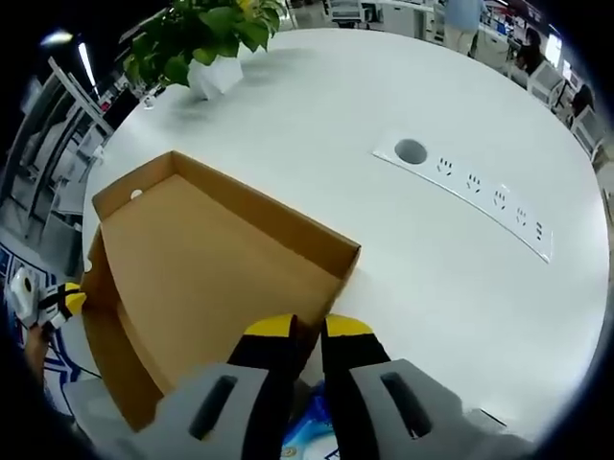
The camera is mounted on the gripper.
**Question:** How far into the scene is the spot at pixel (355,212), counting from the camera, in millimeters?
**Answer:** Approximately 193 mm

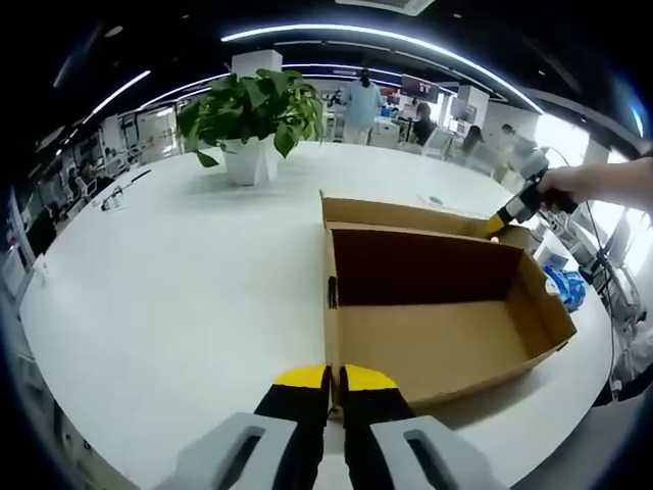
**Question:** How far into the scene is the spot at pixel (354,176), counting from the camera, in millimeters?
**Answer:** Approximately 568 mm

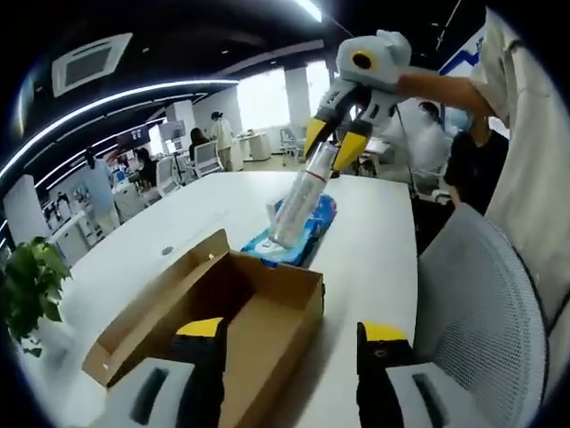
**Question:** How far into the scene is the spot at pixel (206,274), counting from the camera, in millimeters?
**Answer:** Approximately 251 mm

